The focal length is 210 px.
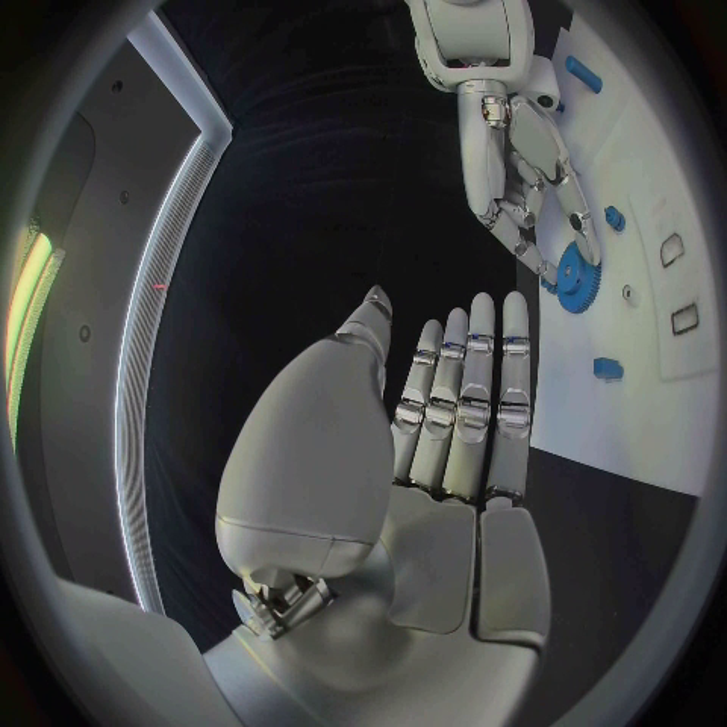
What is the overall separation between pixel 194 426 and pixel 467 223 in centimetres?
130.9

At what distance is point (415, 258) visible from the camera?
2.182 feet

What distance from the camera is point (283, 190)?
79.8cm

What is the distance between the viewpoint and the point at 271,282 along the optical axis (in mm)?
737

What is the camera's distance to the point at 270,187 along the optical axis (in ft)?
2.680

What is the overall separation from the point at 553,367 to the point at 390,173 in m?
0.853

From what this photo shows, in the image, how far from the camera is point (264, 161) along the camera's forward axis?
86.1 cm

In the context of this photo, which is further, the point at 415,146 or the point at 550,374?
the point at 415,146

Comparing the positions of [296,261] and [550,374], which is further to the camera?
[296,261]

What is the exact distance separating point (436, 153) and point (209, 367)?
1.244 meters

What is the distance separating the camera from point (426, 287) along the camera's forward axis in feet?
2.125

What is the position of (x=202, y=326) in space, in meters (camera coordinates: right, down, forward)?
(-0.764, -0.142, 0.773)

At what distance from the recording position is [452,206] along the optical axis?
0.667 m

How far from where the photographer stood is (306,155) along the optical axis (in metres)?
0.813

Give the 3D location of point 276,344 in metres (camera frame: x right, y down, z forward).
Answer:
(-0.326, -0.058, 0.702)

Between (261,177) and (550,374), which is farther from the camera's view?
(261,177)

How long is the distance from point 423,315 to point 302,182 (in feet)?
2.432
